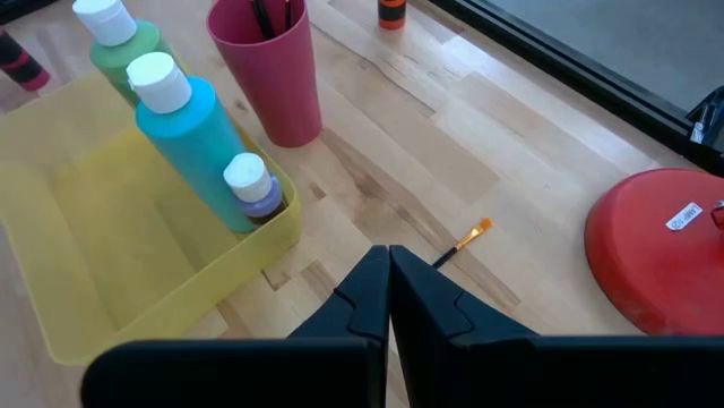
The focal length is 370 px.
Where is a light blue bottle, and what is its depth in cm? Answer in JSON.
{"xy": [182, 119], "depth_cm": 21.0}
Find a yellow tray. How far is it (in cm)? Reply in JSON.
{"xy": [131, 258], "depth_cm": 32.4}
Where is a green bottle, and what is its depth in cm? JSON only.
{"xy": [129, 39], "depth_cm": 24.6}
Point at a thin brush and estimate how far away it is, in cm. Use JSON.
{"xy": [487, 222], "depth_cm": 31.5}
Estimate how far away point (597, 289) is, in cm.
28.3
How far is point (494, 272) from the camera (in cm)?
29.5
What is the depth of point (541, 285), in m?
0.288
